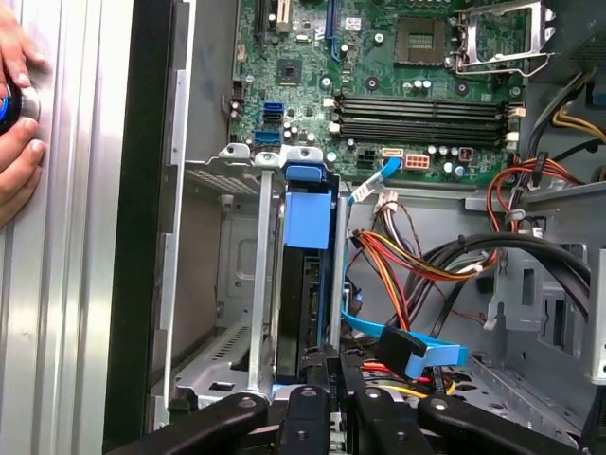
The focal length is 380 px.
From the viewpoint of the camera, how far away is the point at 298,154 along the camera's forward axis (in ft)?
0.585

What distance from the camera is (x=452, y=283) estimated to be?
1.071 ft

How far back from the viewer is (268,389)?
185mm

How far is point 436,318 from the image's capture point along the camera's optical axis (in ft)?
1.065

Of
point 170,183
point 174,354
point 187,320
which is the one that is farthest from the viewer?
point 187,320

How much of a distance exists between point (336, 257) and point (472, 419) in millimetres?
104

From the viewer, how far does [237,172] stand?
216mm

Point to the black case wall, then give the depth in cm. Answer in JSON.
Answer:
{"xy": [152, 238], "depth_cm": 16.9}

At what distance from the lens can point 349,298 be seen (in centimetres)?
30.7

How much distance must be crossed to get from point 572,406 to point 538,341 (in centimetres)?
4.8

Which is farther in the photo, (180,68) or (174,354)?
(174,354)

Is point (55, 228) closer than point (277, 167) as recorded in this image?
No

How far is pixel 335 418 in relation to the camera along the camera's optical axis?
0.404 ft

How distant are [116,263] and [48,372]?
26.5cm

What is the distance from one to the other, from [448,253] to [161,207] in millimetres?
202

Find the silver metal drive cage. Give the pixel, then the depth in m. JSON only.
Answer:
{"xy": [260, 285], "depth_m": 0.184}

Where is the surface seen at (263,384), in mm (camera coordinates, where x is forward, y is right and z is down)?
(186, -20, 76)

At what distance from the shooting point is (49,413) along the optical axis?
348mm

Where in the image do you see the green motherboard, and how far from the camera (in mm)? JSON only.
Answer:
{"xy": [379, 57], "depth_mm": 319}

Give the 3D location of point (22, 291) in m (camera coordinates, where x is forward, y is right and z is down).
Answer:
(0.351, -0.266, 0.056)
